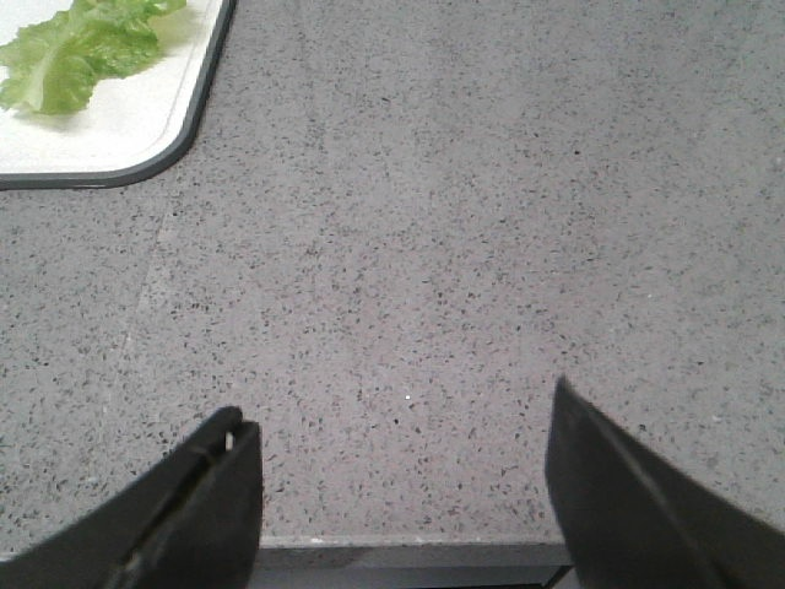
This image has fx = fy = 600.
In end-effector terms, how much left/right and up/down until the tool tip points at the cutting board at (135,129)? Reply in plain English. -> 15.9 centimeters to the left and 2.7 centimeters up to line up with the cutting board.
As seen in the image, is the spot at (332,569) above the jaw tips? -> No.
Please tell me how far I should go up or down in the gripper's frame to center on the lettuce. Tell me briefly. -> You need 7.8 centimeters up.
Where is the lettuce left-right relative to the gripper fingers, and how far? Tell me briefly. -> 19.9 centimeters to the left, approximately.
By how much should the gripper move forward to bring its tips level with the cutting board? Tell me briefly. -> 28.0 centimeters forward.
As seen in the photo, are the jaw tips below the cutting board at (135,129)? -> Yes.
